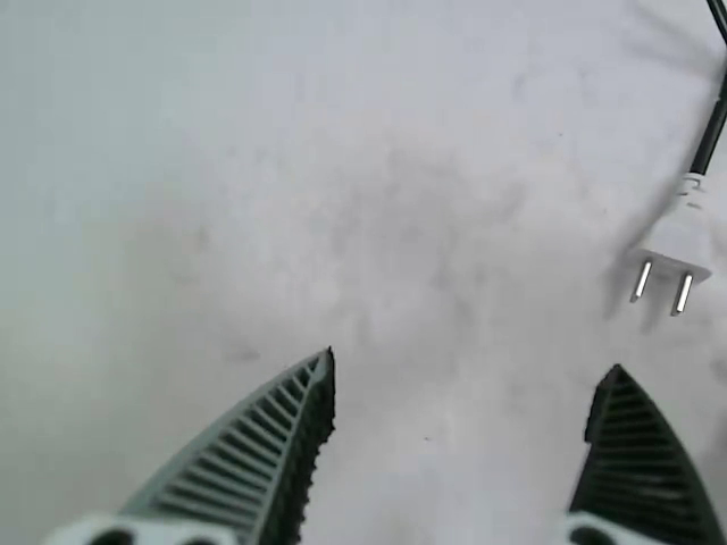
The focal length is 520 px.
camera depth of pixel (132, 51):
21.3 cm
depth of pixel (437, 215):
17.4 cm
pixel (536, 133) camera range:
17.6 cm
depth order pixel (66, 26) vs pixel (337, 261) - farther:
pixel (66, 26)
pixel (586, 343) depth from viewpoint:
15.6 cm
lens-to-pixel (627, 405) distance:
9.2 cm
